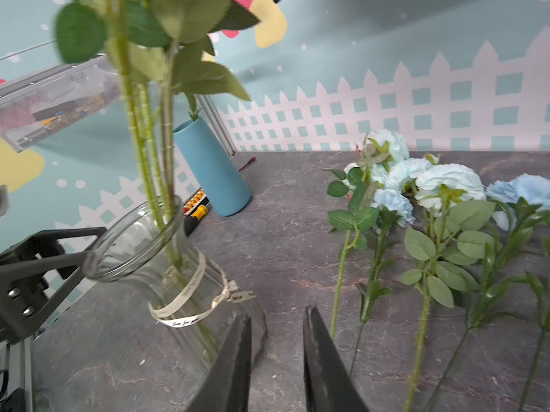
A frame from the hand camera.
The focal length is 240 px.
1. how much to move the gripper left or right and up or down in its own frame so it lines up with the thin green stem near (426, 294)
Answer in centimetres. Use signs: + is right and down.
17.3, 13.1
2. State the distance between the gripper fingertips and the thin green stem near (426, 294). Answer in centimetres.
25.7
